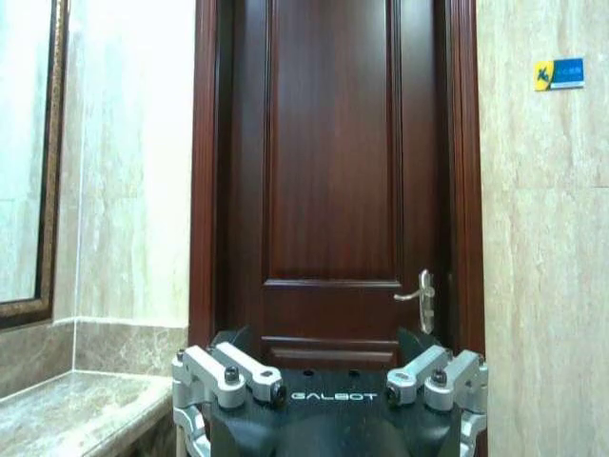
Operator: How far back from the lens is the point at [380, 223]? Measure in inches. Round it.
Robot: 38 in
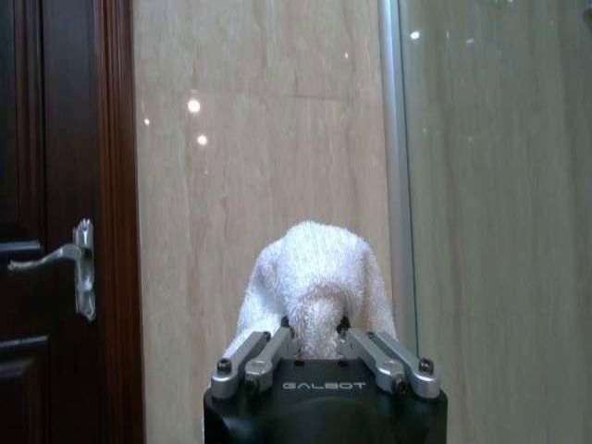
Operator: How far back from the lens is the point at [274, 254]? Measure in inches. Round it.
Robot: 8 in
